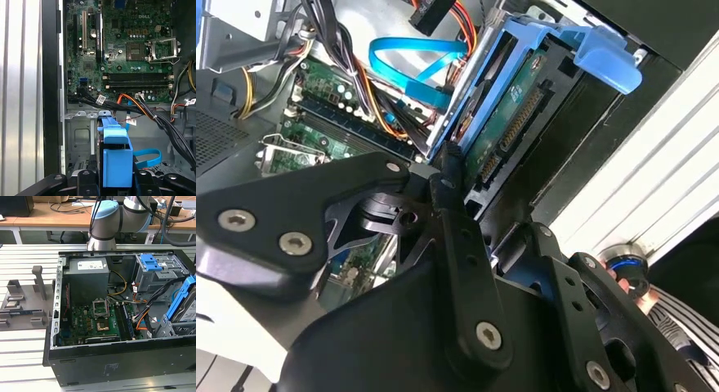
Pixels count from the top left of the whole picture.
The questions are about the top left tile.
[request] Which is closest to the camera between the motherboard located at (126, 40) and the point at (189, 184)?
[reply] The closer one is the point at (189, 184).
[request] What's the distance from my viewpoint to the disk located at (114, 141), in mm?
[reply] 108 millimetres, roughly.
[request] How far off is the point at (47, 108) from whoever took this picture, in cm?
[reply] Maybe 21.3 centimetres.
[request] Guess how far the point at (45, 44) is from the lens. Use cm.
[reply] Its depth is about 21.5 centimetres.
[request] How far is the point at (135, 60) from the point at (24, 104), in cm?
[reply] Estimated: 28.2 centimetres.
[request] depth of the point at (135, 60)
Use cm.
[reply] It's 37.4 centimetres away.
